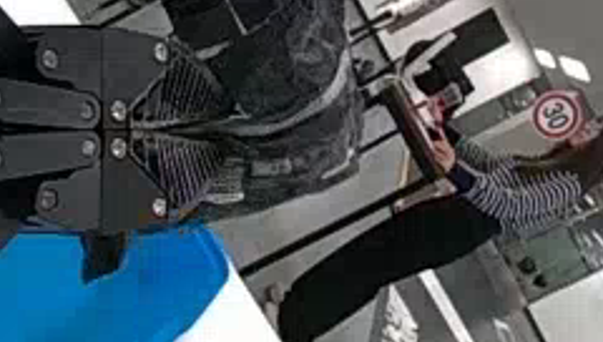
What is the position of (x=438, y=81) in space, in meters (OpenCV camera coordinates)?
(0.590, -0.384, 2.274)

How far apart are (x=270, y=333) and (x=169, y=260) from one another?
0.240 meters

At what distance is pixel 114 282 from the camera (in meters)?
0.574

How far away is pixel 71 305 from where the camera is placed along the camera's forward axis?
52.4 centimetres

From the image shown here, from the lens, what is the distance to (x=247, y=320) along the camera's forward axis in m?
0.749

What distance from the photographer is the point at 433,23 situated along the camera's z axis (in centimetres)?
765.8

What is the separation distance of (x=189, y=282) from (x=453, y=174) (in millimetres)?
1292

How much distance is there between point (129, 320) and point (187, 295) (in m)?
0.062

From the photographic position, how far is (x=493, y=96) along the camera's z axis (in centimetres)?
773.0

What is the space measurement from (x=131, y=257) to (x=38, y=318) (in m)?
0.121

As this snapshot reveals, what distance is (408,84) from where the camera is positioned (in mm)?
1924

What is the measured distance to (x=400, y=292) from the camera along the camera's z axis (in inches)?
163.31

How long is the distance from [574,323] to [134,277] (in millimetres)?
9753

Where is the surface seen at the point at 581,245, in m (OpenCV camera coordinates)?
(4.694, 1.273, 8.635)

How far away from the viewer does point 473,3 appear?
7444 millimetres

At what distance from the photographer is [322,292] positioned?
2.097 m

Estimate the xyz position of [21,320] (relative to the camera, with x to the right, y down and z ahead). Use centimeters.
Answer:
(-21.5, 11.6, 48.1)
